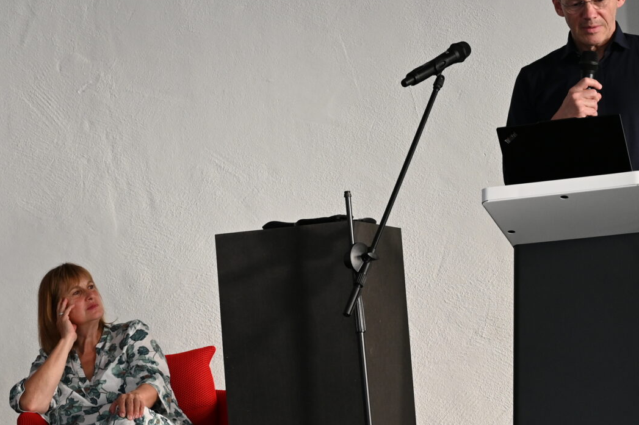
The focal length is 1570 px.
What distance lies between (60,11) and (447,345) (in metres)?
1.98

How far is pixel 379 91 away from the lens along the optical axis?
5742mm

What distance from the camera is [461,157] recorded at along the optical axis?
565 cm

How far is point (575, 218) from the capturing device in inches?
138

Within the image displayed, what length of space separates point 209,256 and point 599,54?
7.80 feet

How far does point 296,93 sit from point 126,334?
1241mm

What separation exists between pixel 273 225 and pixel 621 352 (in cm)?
90

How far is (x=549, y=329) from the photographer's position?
3648 millimetres

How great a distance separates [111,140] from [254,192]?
0.61m

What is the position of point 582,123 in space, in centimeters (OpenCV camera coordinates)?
(54, -19, 336)

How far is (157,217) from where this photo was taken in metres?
5.93

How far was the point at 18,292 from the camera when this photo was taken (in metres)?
6.07

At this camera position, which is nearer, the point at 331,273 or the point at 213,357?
the point at 331,273

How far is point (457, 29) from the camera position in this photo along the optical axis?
568 centimetres

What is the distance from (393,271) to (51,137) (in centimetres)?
240

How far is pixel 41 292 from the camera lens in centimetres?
508

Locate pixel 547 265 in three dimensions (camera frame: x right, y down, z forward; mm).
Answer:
(516, 120, 3674)

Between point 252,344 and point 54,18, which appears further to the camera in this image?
point 54,18

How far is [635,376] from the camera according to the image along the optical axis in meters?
3.56

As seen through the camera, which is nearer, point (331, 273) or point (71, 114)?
point (331, 273)

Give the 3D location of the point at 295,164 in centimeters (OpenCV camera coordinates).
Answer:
(-9, -18, 582)
